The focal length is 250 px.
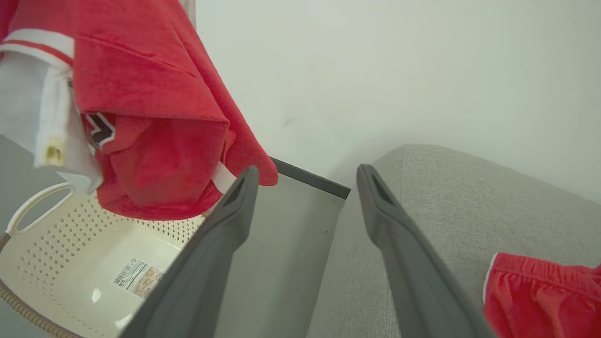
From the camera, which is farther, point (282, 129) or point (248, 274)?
point (282, 129)

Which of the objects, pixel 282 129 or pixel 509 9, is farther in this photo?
pixel 282 129

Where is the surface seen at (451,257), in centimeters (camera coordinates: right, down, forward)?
(13.7, 8.1, 22.9)

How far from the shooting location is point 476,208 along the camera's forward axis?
278 millimetres

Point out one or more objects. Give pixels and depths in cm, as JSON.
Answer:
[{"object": "cream perforated basket", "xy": [63, 236], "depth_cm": 42.2}]

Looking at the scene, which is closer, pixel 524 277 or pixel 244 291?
pixel 524 277

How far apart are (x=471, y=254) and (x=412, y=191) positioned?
0.09m

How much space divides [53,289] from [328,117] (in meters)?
0.61

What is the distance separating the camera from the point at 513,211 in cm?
27.8

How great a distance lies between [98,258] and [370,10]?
0.67 meters

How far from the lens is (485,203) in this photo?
11.24 inches

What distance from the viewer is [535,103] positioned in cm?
38.9

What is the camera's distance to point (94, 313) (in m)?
0.41

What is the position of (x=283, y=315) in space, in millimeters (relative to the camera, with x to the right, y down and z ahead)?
(-33, 280, 477)

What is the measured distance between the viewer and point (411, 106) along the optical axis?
46.8cm

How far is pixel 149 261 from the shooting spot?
48.9cm

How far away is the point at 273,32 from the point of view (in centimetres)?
47.3
